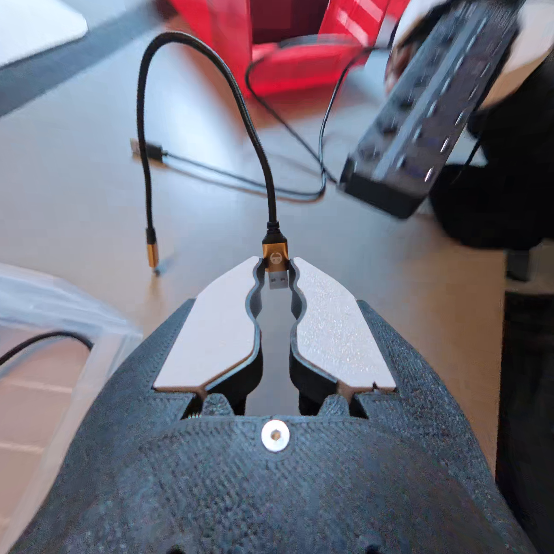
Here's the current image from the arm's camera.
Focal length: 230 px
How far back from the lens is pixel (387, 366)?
6.9 cm
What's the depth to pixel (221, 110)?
29.2 cm
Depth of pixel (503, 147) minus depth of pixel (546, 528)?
11.9 cm
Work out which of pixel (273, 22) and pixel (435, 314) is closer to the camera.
pixel (435, 314)
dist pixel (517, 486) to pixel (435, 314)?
15.2 cm
